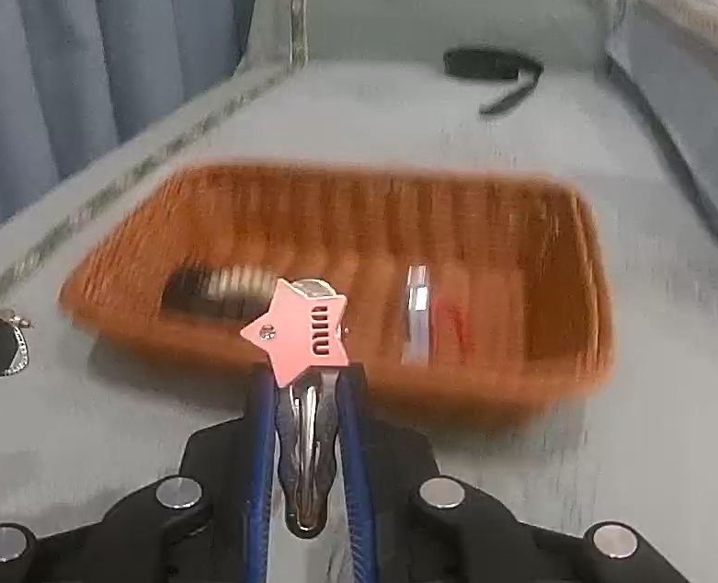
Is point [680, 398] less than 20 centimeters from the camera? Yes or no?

no

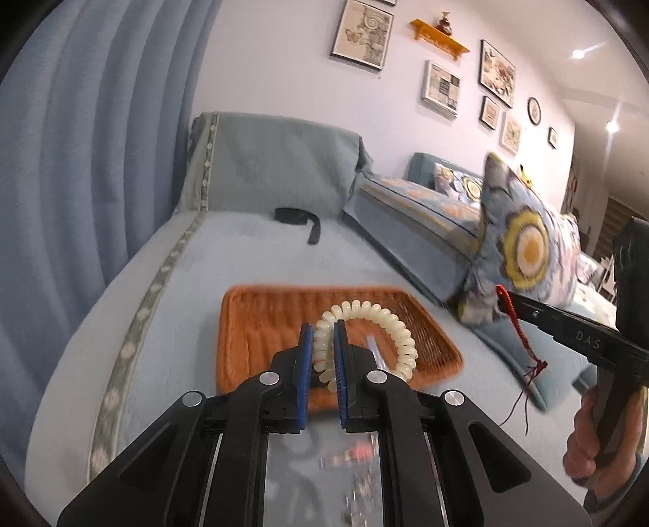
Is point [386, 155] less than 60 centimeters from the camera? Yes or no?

no

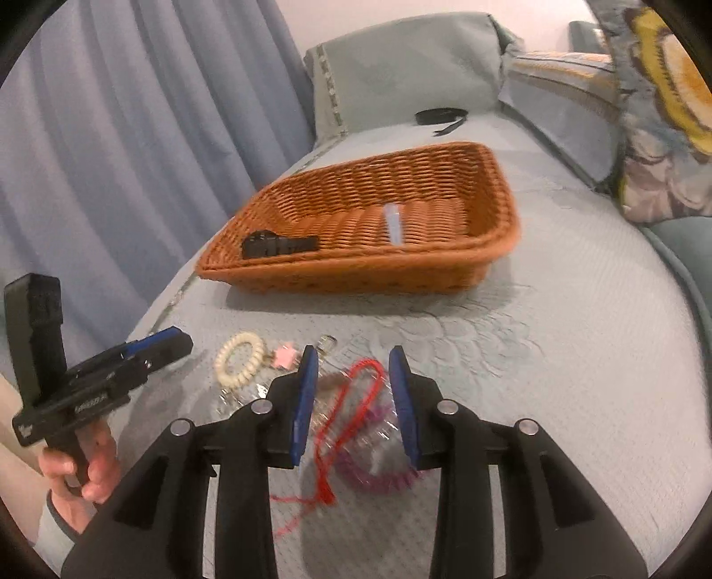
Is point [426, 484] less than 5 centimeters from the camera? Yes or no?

no

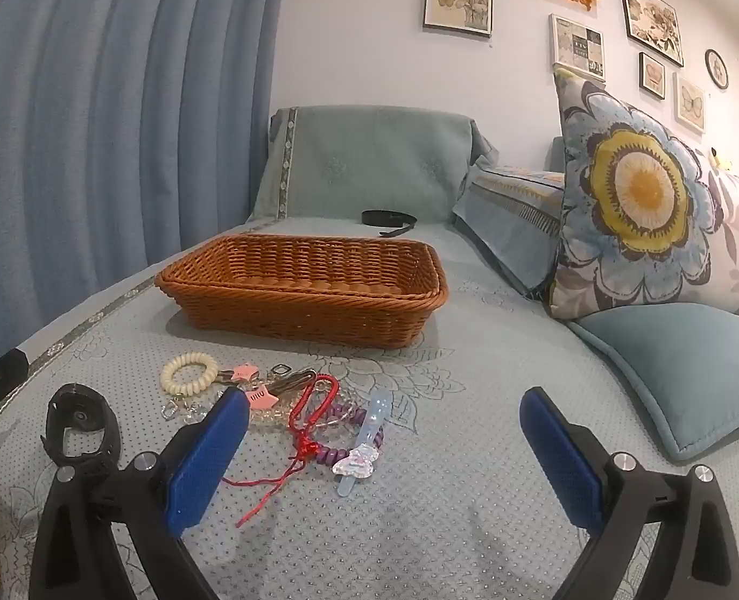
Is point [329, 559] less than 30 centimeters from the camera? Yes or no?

yes

